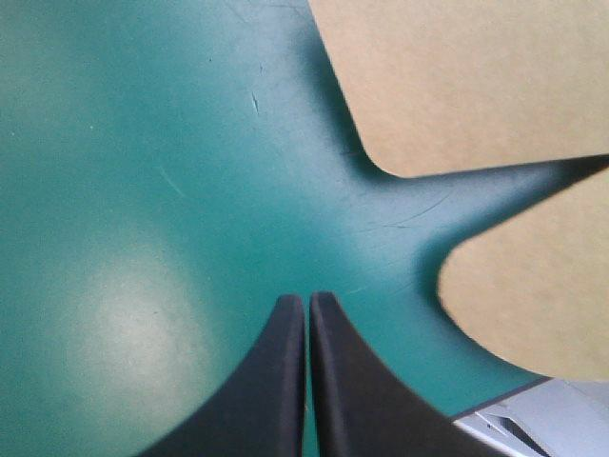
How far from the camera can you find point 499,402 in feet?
0.72

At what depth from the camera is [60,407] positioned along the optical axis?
223 millimetres

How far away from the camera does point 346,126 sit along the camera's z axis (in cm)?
22.2

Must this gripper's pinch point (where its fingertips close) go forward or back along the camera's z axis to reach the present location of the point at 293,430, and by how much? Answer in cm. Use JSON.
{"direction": "back", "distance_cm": 5.5}

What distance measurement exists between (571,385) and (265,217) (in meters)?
0.16

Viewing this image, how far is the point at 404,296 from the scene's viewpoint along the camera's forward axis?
220 mm

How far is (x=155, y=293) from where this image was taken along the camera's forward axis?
0.22 metres

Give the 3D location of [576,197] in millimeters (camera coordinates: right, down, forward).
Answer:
(110, -3, 189)

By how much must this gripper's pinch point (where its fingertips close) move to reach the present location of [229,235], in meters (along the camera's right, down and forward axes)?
(-0.035, -0.017, 0.102)

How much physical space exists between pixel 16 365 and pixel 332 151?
179 millimetres

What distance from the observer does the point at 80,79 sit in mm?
224

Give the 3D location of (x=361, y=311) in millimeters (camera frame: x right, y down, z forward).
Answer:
(28, 50, 220)

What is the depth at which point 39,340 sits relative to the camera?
223mm

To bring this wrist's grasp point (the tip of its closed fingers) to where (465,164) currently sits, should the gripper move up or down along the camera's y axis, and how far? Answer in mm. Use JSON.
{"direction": "up", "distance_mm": 49}

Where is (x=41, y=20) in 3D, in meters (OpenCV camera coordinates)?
(-0.123, -0.087, 0.225)

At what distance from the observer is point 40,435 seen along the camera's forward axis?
0.732ft

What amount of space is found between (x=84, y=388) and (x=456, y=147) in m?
0.20

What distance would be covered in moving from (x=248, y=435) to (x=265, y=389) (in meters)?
0.01

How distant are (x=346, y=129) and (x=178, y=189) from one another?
0.277ft

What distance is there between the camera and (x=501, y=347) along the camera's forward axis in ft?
0.69

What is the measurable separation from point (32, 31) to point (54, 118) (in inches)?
1.68

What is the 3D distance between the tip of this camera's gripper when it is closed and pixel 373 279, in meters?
0.11
